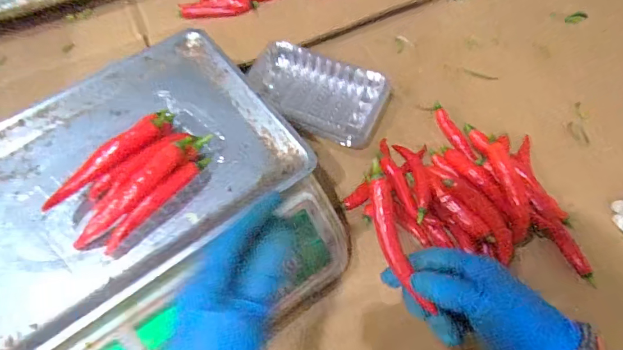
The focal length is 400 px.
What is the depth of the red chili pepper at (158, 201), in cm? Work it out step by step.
Opposite edges: (105, 253), (207, 158)
True span ≈ 12.9 cm
Span in the image = √((207 − 105)² + (253 − 158)²) = 139 px
Distance = focal length × true span ÷ span in the image = 400 × 12.9 ÷ 139 = 37.1 cm
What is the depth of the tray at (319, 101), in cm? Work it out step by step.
Opposite edges: (248, 69), (378, 121)
True span ≈ 19.3 cm
Span in the image = √((378 − 248)² + (121 − 69)²) = 140 px
Distance = focal length × true span ÷ span in the image = 400 × 19.3 ÷ 140 = 55.1 cm
